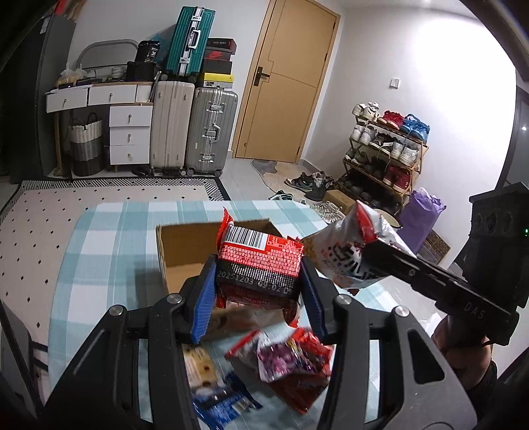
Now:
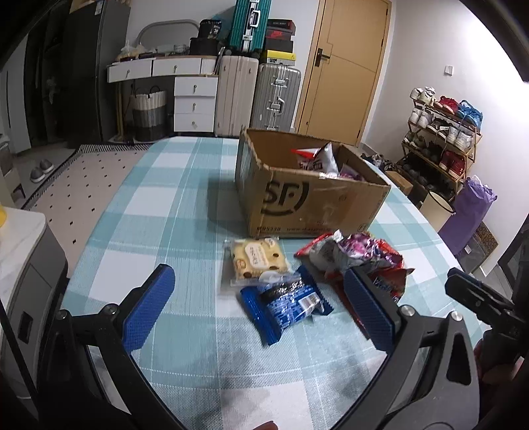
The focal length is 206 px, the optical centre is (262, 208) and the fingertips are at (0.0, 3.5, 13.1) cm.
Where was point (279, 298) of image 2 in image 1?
[215, 406]
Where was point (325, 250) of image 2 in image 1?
[252, 355]
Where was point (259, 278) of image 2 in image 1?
[196, 393]
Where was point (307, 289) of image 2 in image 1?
[238, 396]
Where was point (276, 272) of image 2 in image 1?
[208, 388]
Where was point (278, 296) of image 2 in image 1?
[214, 404]
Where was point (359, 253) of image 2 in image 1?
[279, 372]
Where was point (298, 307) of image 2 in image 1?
[232, 411]
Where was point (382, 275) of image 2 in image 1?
[305, 378]
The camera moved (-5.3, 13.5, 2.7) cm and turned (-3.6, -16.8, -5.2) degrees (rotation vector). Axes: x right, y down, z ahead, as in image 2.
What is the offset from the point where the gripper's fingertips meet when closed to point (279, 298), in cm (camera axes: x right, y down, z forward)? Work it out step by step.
Same point in image 1: (215, 406)
Lens distortion: too large to triangulate
Depth by eye ≈ 19.9 cm
Right of the camera ≈ 1.8 cm
Down from the camera ≈ 9.5 cm
Offset = (right, down, depth) − fingertips = (1.8, 9.5, 19.9) − (0.0, 3.5, 13.1) = (1.8, 6.0, 6.8) cm
Is that point where the fingertips would close? no
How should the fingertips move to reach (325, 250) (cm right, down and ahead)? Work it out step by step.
Same point in image 1: (252, 355)
Lens distortion: too large to triangulate
Depth by eye ≈ 26.3 cm
Right of the camera ≈ 8.5 cm
Down from the camera ≈ 5.7 cm
Offset = (right, down, depth) − fingertips = (8.5, 5.7, 26.3) − (0.0, 3.5, 13.1) = (8.5, 2.2, 13.2) cm
Is that point where the fingertips would close? no
